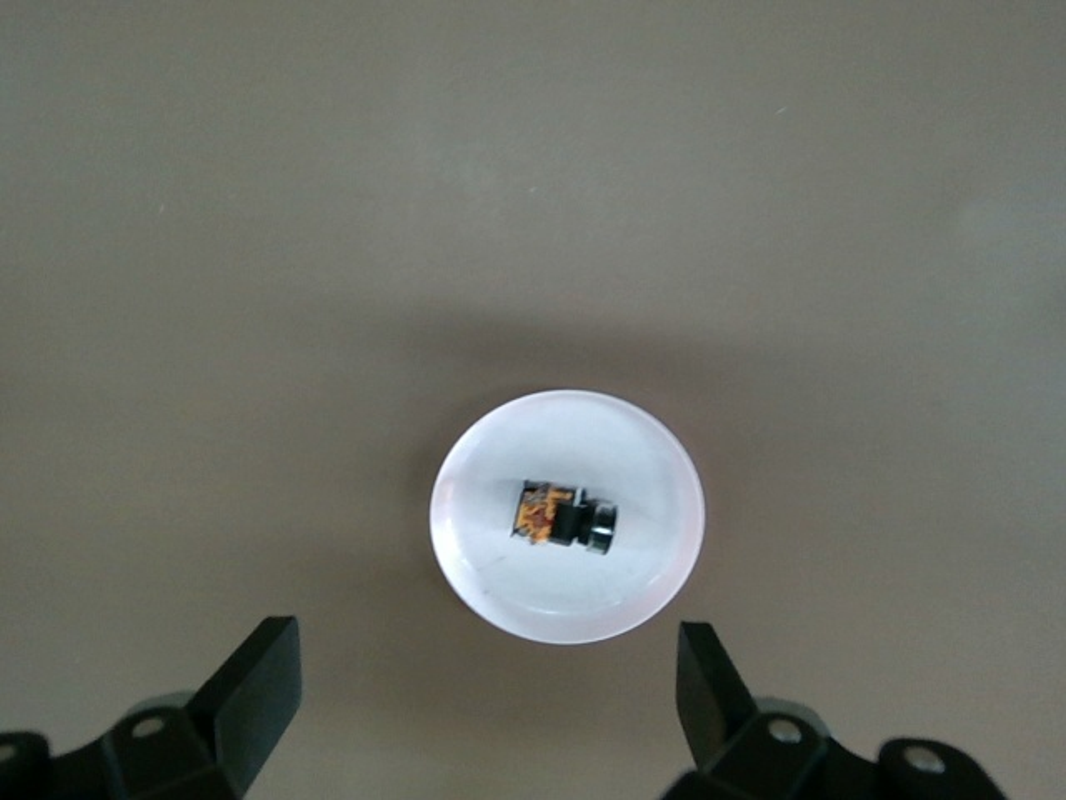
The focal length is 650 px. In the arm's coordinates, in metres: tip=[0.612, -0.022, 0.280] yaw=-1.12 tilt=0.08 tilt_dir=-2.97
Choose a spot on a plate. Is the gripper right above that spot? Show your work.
Plate: at (550, 592)
Going straight down, the gripper lands at: (526, 412)
Gap right in the picture ≈ 0.015 m
Gap up in the picture ≈ -0.136 m
Picture right, in the arm's axes = (cos(yaw), sin(yaw)) = (cos(-1.12), sin(-1.12)) = (0.436, -0.900)
Picture up, in the arm's axes = (-sin(yaw), cos(yaw)) = (0.900, 0.436)
Move = gap right × picture right + gap up × picture up = 0.015 × (0.436, -0.900) + (-0.136) × (0.900, 0.436) = (-0.116, -0.073) m
Goal = tip + move = (0.612, -0.022) + (-0.116, -0.073) = (0.496, -0.095) m
Length of the move = √((-0.116)² + (-0.073)²) = 0.137 m
Lined up (within 0.02 m)? 0.137 ≥ 0.02, so no
